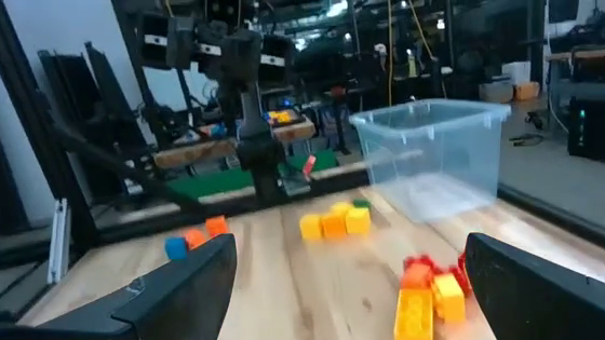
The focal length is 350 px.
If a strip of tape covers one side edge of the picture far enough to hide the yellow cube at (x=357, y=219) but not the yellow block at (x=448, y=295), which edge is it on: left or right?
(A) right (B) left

B

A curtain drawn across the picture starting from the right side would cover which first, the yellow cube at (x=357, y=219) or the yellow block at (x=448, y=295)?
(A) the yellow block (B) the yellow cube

A

